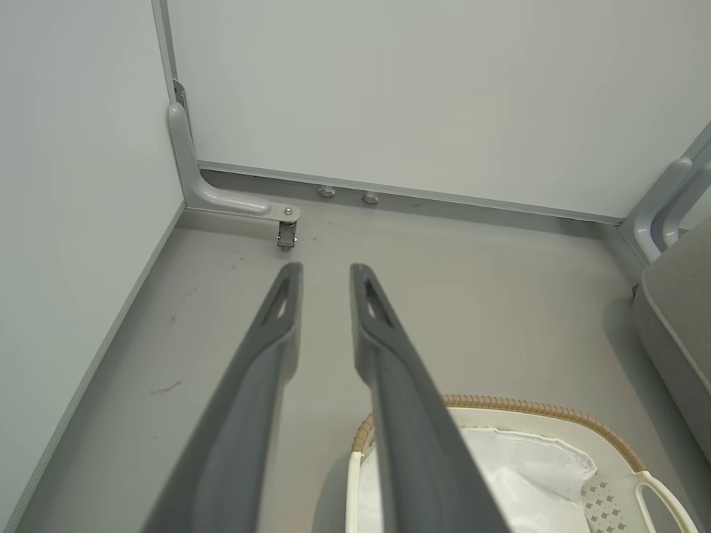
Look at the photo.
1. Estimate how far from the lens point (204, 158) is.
683mm.
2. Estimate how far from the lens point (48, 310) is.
304mm.
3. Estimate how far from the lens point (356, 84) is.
596mm.
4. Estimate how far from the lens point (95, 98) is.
325mm.
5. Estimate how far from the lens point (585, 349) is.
656mm.
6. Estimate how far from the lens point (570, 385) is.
602mm.
